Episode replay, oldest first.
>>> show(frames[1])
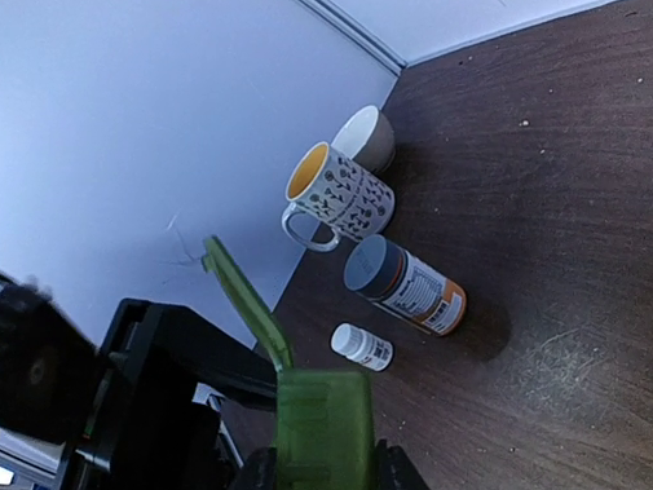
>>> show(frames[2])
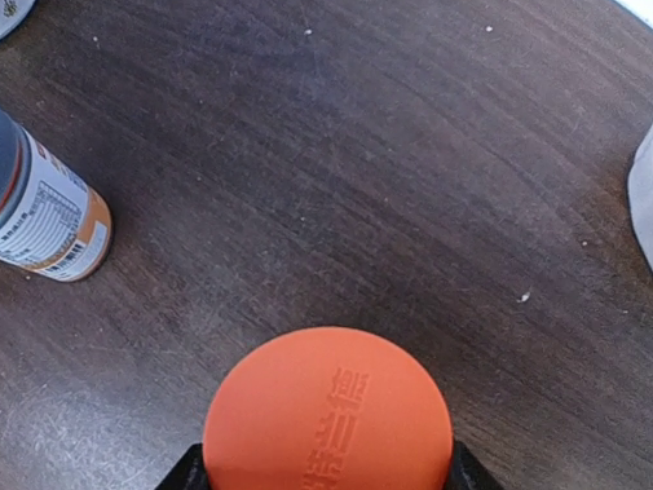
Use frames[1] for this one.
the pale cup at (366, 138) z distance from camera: 61.5 cm
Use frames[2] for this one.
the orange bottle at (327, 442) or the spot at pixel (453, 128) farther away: the spot at pixel (453, 128)
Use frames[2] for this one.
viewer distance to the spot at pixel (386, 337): 20.9 cm
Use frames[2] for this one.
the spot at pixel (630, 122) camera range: 25.0 cm
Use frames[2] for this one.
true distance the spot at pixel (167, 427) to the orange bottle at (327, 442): 14.5 cm
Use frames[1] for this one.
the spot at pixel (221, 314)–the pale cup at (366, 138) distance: 38.0 cm
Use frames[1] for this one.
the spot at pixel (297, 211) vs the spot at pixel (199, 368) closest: the spot at pixel (199, 368)
